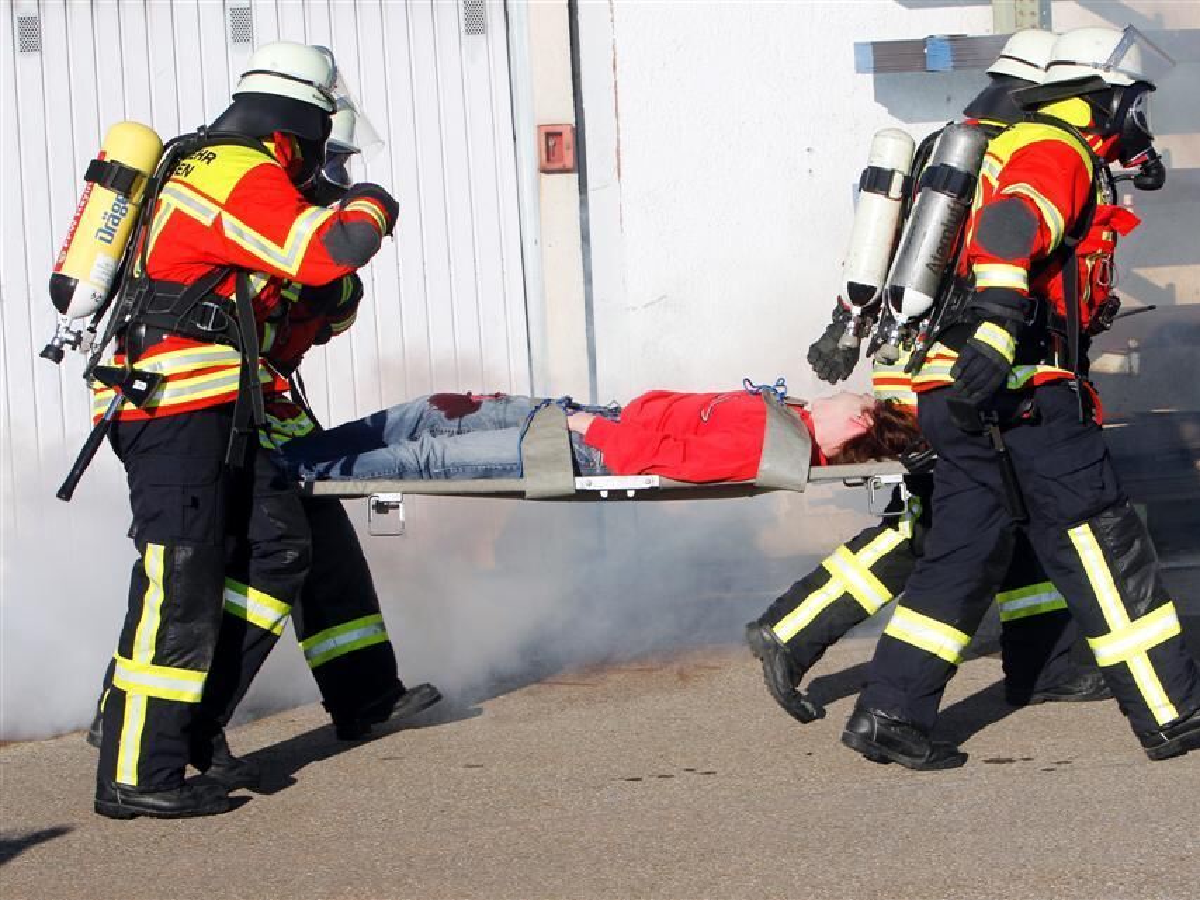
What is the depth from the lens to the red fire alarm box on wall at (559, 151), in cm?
1410.2
